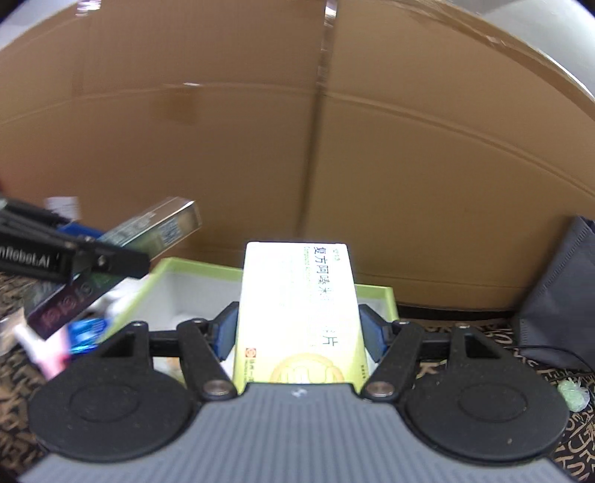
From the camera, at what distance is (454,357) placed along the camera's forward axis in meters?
0.07

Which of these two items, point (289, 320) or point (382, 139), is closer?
point (289, 320)

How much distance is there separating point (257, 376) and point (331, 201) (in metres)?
0.25

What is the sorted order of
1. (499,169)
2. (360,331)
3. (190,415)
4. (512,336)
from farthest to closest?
(512,336)
(499,169)
(360,331)
(190,415)

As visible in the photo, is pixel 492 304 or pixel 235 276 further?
pixel 492 304

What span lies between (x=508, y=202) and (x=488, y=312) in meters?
0.20

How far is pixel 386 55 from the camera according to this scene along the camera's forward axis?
24.4 centimetres

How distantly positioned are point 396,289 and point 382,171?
175 mm

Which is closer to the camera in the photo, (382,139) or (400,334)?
(400,334)

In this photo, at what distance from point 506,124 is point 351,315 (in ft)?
1.10

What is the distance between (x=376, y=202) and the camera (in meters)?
0.32

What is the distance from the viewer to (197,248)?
0.37 m

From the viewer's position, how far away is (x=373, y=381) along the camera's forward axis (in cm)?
6.0

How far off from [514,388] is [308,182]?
0.990 ft

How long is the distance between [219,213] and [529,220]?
45.7cm

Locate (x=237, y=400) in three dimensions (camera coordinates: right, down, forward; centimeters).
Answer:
(-1.4, 3.5, 5.3)

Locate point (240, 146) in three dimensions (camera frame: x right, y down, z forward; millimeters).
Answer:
(-70, -114, 307)

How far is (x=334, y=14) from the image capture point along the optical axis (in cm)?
22.6

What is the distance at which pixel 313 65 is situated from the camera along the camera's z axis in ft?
0.85

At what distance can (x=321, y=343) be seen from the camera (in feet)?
0.38

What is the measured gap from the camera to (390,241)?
0.35 meters

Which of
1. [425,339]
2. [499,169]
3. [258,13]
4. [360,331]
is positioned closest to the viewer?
[425,339]

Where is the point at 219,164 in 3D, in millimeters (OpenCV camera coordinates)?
(-96, -96, 317)
